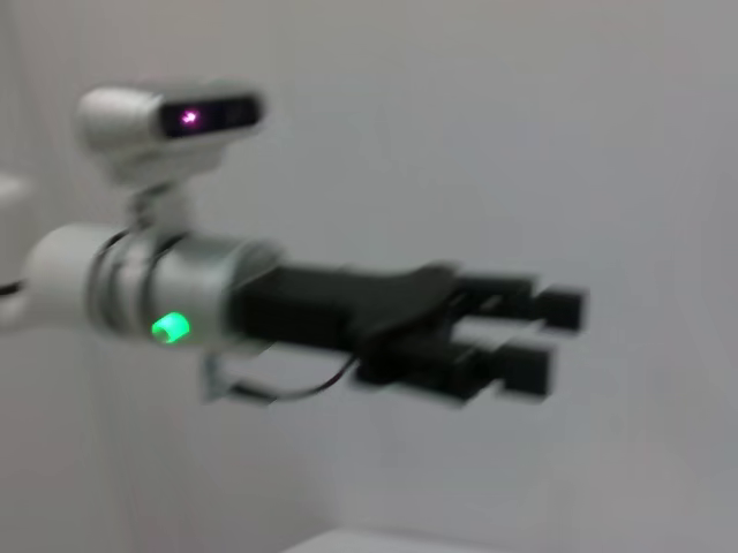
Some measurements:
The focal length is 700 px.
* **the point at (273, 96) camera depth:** 27.2 inches
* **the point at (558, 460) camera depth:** 23.6 inches
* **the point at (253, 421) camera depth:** 34.9 inches
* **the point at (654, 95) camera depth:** 18.8 inches
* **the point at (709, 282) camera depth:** 19.2 inches
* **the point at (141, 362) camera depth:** 40.7 inches
